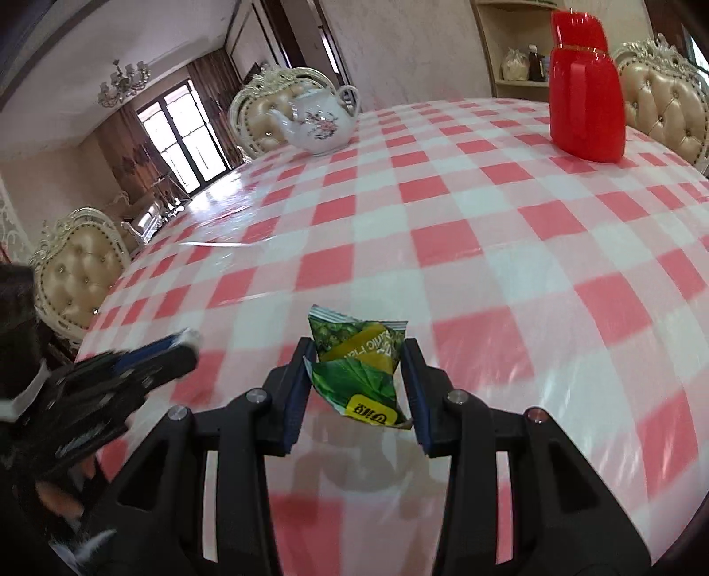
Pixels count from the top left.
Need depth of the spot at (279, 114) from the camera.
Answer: Around 19.6 in.
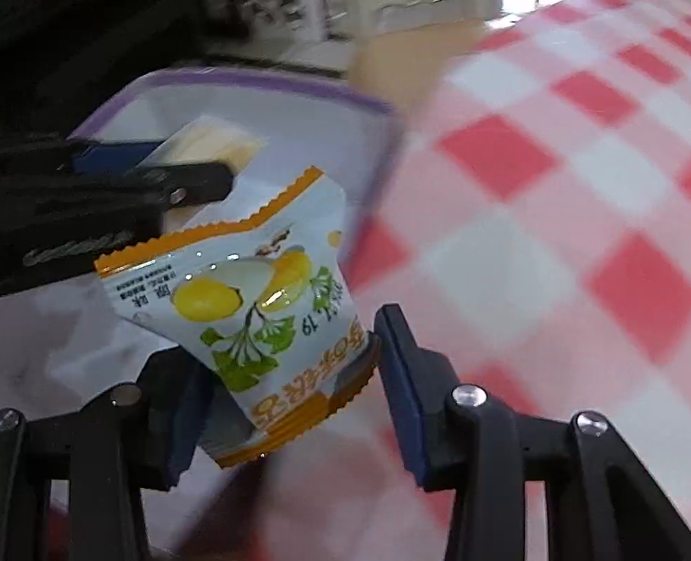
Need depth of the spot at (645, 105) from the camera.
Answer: Around 9.1 in.
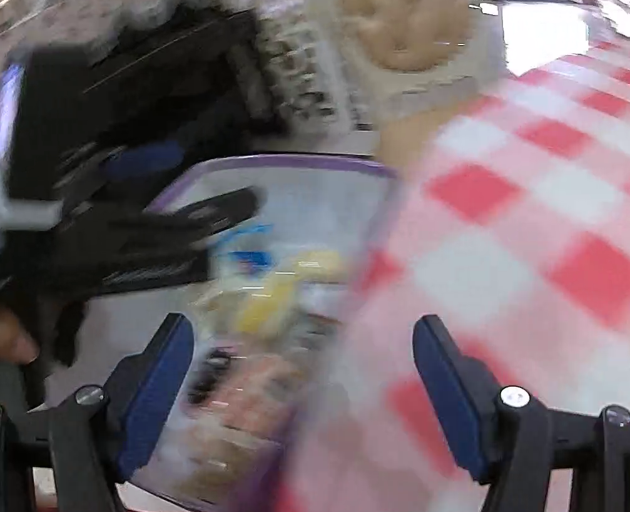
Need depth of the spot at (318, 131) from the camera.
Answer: Around 79.3 in.
